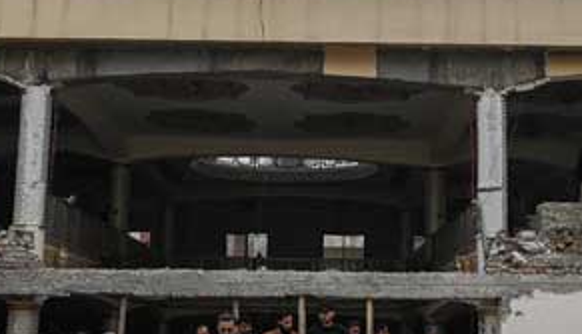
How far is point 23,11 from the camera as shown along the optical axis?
67.0ft

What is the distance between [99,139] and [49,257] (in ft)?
22.5

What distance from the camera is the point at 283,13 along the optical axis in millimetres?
20310

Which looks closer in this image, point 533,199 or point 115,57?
point 115,57

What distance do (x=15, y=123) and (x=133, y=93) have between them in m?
5.02

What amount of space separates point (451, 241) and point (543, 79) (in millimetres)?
4920

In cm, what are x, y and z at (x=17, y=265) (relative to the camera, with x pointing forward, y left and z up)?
(1960, 484, -173)

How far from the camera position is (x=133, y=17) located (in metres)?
20.4

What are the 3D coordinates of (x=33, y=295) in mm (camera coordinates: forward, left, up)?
(19223, 4466, -2216)

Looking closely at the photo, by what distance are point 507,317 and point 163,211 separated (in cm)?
1764

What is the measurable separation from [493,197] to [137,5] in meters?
7.45

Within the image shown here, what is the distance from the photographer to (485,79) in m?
20.6

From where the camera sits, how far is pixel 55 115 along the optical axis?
2274cm

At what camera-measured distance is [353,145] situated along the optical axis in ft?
92.3

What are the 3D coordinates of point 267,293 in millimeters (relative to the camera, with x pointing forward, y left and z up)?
(18700, 403, -2135)

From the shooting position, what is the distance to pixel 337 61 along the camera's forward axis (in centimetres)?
2059

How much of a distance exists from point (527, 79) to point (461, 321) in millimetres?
8497

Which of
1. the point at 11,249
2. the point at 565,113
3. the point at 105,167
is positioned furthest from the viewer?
the point at 105,167

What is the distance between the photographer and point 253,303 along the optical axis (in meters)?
21.8

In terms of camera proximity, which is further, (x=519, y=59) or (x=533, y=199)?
(x=533, y=199)

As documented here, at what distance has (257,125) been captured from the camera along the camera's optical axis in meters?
27.1

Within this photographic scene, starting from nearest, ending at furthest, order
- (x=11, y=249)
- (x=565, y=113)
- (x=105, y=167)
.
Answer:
1. (x=11, y=249)
2. (x=565, y=113)
3. (x=105, y=167)
